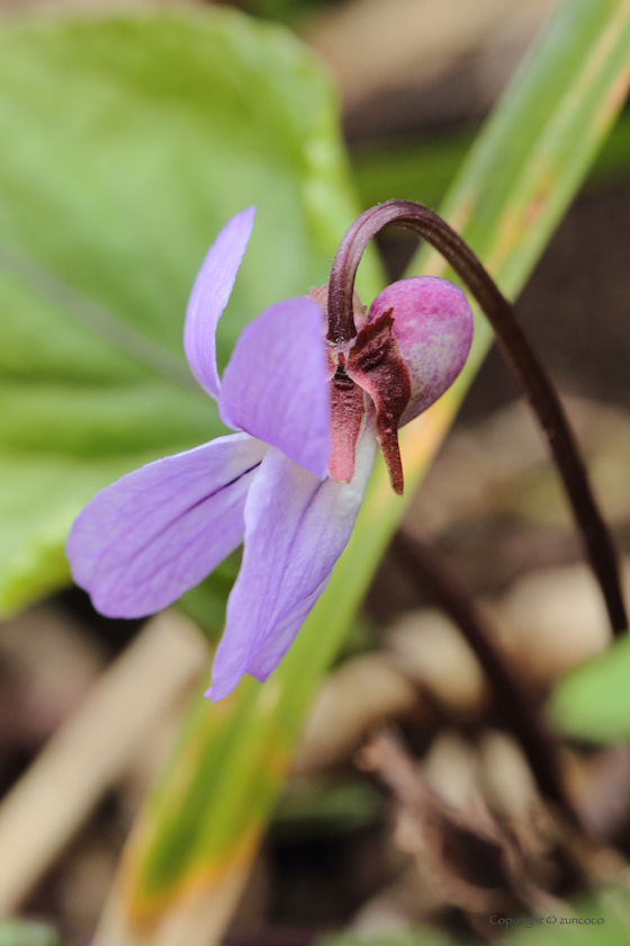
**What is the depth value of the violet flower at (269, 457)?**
6.3 cm

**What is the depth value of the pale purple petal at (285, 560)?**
6.1 cm

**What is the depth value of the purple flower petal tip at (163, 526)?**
6.4 cm

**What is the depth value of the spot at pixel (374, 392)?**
6.3 cm

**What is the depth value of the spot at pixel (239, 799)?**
8.7 cm

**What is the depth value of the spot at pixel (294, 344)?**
5.5 cm

